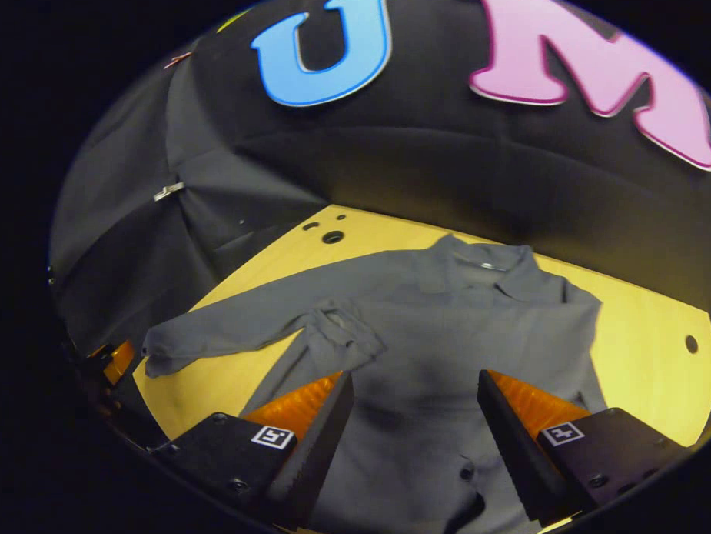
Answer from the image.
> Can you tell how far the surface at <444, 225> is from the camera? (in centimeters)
About 50.4 centimeters.
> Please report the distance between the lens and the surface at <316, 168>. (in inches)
Around 22.6 inches.
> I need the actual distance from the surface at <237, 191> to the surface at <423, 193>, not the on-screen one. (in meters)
Approximately 0.589 meters.
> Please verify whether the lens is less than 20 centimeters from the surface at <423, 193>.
No.
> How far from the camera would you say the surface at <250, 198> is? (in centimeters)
Approximately 71.8 centimeters.
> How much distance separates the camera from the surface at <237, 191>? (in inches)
It's roughly 27.6 inches from the lens.
